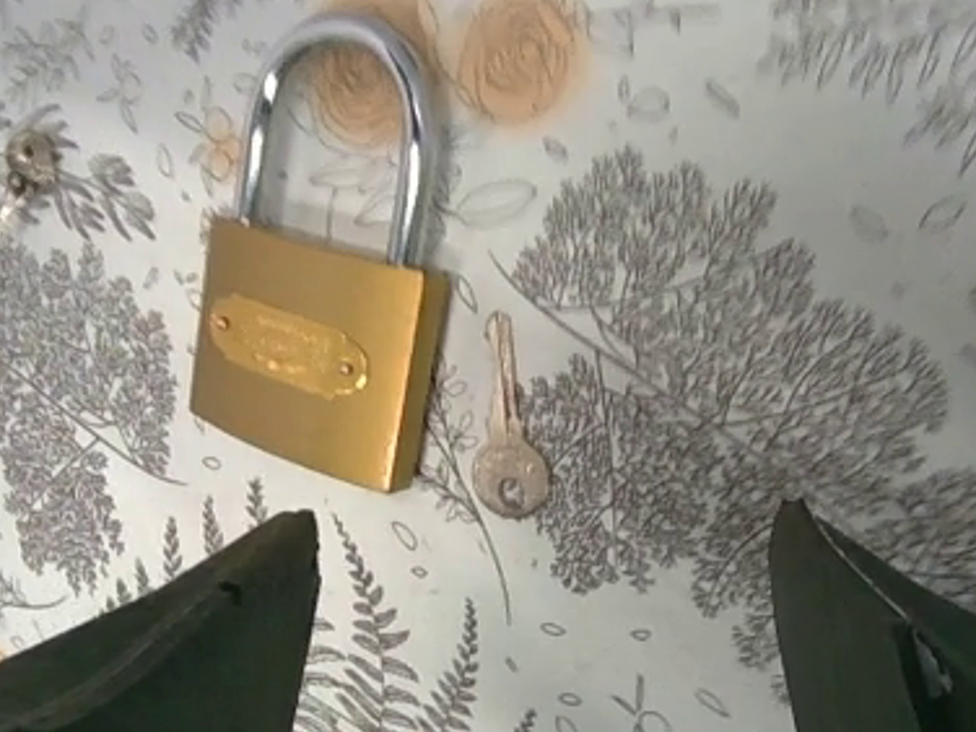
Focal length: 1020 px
Could you work out how far sideways the hand has to go to line up with the brass padlock near 320,336? A rough figure will do. Write numbers in words.
=> Left by five centimetres
Which is the closer one to the gripper tips, the silver shackle near 330,29 or the key near 510,471?
=> The key
Report the depth value at the brass padlock near 320,336. A rough figure will do. Write numbers in words.
=> Twenty-three centimetres
